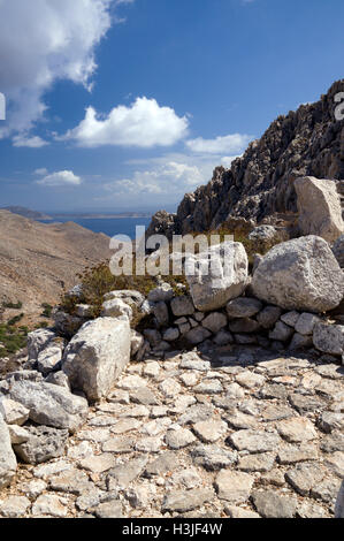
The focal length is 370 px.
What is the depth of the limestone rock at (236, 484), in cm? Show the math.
Edge pixels: (214, 483), (253, 483)
Actual size ≈ 34.8 cm
Apparent size = 253 − 214 = 39 px
Depth = focal length × actual size / apparent size = 370 × 34.8 / 39 = 330.2 cm
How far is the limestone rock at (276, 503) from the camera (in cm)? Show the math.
Edge pixels: (252, 503), (295, 503)
Actual size ≈ 35.2 cm
Apparent size = 295 − 252 = 43 px
Depth = focal length × actual size / apparent size = 370 × 35.2 / 43 = 302.9 cm
